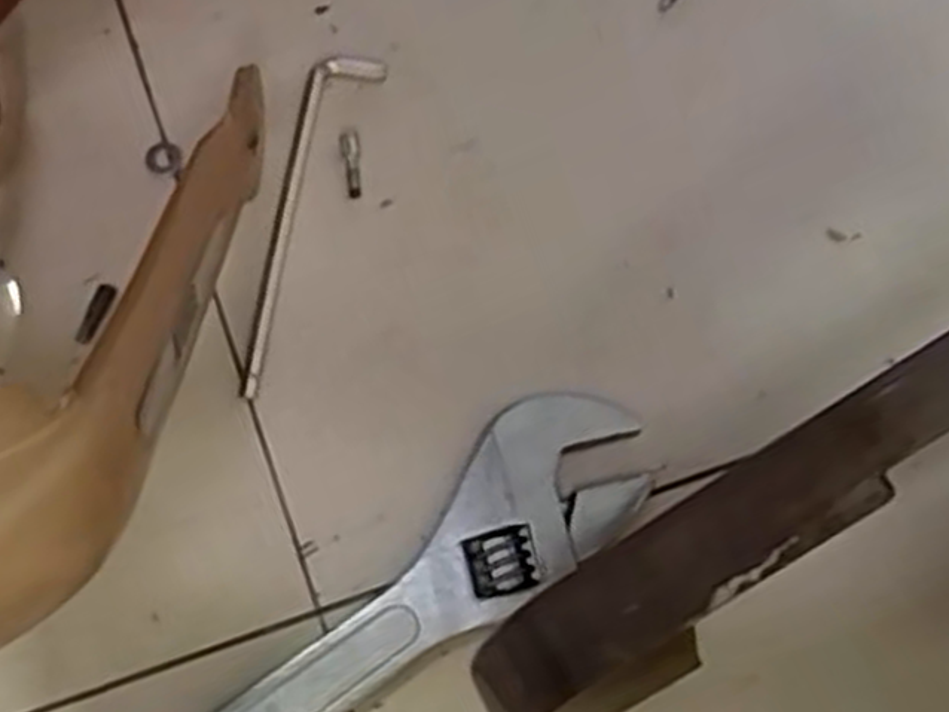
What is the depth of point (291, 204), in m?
0.419
